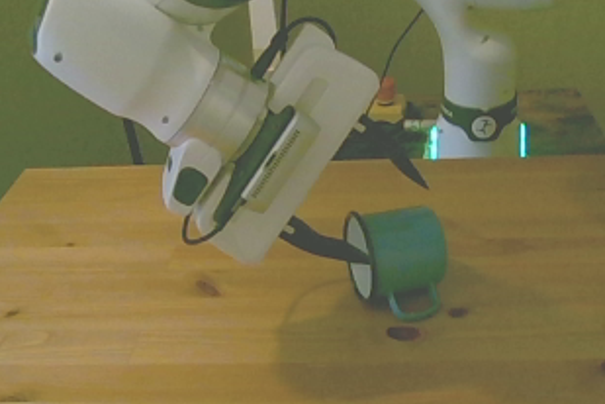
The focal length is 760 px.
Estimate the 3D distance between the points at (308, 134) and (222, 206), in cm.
9.5
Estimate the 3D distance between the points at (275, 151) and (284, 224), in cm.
6.9
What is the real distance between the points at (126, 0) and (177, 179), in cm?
13.9
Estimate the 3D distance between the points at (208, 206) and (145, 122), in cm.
8.5
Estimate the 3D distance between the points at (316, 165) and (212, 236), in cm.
10.6
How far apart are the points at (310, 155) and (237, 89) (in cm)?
8.8
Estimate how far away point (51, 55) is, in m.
0.545
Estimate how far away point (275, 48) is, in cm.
61.6
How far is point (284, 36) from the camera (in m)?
0.613
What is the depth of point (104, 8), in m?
0.543
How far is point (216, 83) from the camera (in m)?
0.582
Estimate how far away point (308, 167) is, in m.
0.648
